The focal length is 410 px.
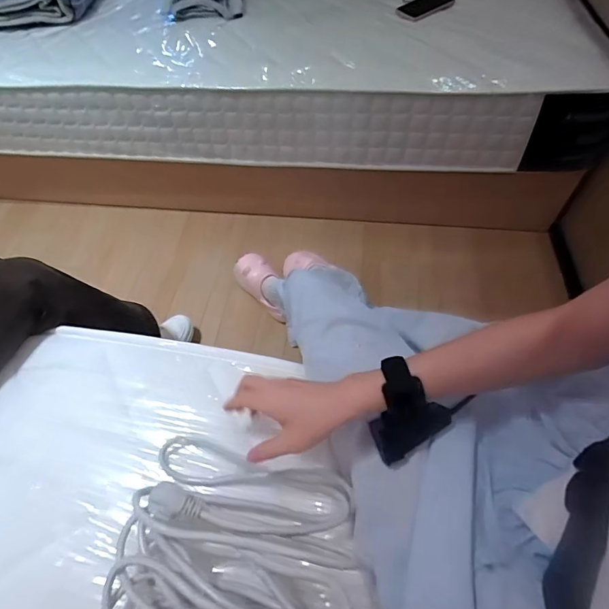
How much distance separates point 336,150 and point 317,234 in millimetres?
345

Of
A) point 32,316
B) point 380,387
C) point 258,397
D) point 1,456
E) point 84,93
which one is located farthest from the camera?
point 84,93

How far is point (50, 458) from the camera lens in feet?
1.646

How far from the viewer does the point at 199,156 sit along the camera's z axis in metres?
1.075

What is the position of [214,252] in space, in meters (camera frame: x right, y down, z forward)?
(-0.301, -0.186, 1.348)

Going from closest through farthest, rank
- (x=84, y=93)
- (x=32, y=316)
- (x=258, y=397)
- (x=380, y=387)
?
1. (x=380, y=387)
2. (x=258, y=397)
3. (x=32, y=316)
4. (x=84, y=93)

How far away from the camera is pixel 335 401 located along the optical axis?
0.396m

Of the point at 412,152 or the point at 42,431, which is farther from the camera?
the point at 412,152

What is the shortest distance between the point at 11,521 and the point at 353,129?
931 millimetres

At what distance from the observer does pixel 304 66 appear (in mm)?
924

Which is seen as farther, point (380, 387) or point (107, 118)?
point (107, 118)

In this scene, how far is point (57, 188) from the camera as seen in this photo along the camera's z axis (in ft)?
4.380

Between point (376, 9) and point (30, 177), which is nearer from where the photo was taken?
point (376, 9)

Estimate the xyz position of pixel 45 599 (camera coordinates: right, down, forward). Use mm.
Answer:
(-255, 282, 444)

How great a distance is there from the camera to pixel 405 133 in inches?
37.48

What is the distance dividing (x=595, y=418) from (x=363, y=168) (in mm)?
816

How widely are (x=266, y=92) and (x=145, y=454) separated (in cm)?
78.3

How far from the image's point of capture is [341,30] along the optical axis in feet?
3.190

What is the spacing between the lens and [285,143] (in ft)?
3.348

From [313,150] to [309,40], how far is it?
28.0cm

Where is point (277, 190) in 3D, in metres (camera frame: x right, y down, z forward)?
(-0.085, -0.368, 1.244)

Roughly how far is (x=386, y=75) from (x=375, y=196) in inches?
14.91

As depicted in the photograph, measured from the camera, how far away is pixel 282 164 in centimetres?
108.7
